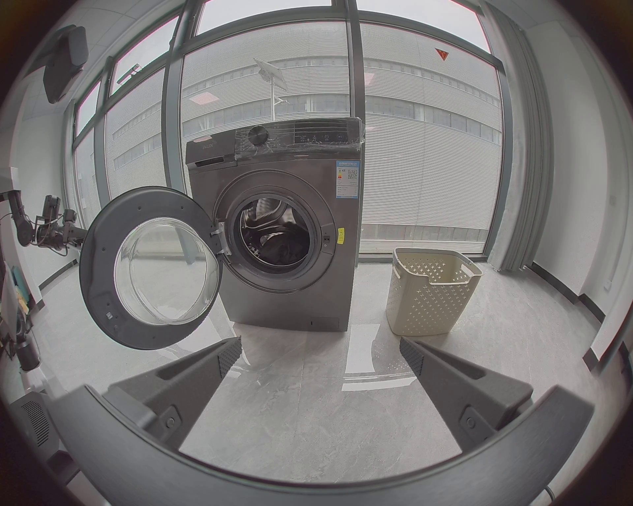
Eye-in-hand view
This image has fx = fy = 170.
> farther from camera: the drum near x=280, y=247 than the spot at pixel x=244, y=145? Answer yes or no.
Yes
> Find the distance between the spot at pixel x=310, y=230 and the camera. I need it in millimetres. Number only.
549
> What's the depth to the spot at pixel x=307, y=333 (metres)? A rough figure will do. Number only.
0.76
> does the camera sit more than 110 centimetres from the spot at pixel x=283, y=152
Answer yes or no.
No
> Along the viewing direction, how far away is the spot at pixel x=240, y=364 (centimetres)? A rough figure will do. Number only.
59
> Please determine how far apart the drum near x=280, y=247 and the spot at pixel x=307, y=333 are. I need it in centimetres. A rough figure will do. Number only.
43
